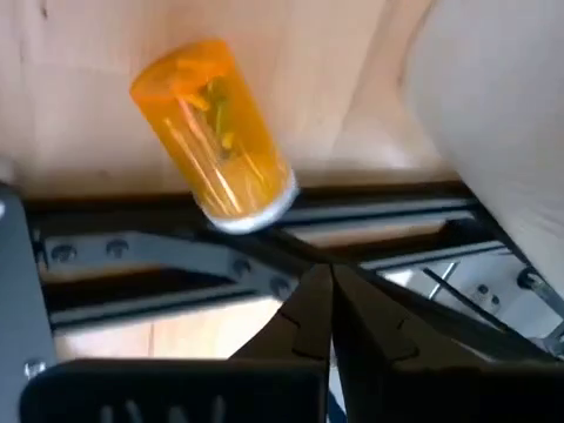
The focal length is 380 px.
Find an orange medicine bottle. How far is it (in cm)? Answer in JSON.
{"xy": [210, 122], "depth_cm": 14.9}
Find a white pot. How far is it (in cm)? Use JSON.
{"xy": [550, 154], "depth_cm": 15.0}
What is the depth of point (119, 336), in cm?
23.7
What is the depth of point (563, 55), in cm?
13.8
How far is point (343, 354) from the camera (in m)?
0.09
